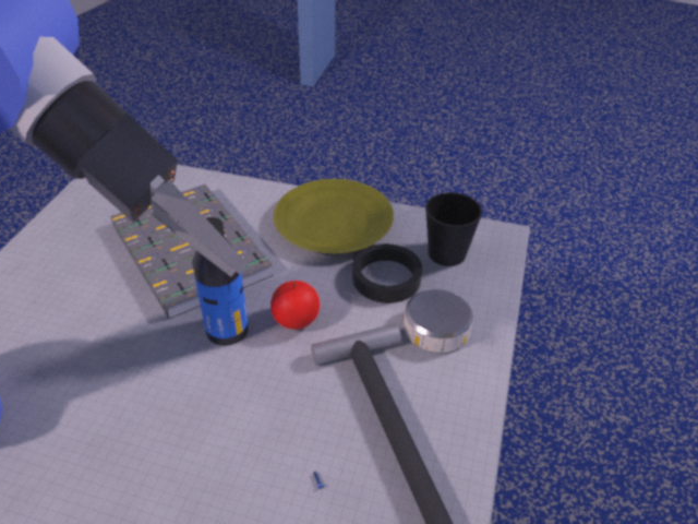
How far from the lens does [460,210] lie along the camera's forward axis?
949mm

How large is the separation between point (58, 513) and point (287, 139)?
6.376 feet

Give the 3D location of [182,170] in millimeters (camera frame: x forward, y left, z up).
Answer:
(1120, 286, 157)

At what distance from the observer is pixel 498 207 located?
2.163 metres

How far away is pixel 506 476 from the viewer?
1.447 m

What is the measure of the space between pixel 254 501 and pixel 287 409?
0.117 meters

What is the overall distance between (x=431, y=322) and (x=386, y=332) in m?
0.057

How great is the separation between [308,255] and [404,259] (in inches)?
5.51

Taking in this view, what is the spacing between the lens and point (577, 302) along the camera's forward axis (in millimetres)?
1845

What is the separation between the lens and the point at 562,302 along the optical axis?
1.844 meters

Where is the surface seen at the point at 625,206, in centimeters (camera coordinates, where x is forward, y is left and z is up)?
(217.4, -89.9, 17.9)

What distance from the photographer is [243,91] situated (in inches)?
108.04

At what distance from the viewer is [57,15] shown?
1.628ft

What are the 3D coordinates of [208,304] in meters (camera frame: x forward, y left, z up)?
(0.782, 0.168, -0.050)

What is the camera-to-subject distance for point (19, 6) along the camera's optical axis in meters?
0.462

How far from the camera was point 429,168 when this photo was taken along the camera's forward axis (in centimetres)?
232.8

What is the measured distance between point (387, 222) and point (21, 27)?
62.0 centimetres
